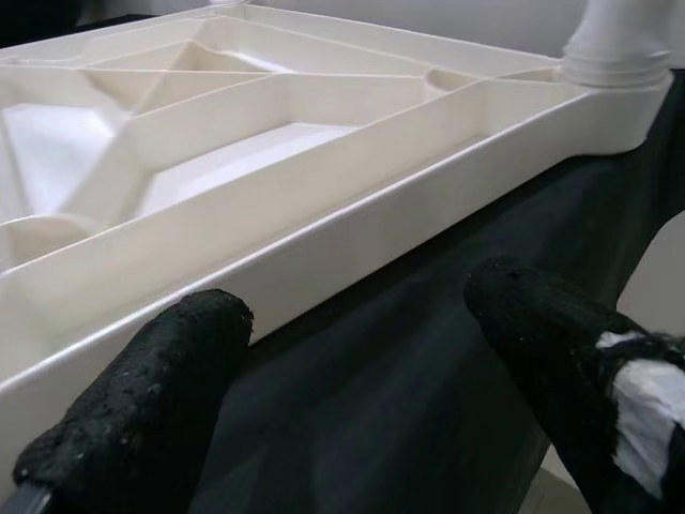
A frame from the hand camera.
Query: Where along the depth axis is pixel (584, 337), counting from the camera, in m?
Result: The camera is 0.065 m from pixel (584, 337).
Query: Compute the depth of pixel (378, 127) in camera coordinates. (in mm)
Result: Around 202 mm.
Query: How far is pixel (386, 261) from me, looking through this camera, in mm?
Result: Approximately 171 mm.
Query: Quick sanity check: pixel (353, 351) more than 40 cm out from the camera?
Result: No
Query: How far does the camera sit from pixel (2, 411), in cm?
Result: Maybe 9.3 cm.
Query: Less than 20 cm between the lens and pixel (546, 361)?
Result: Yes
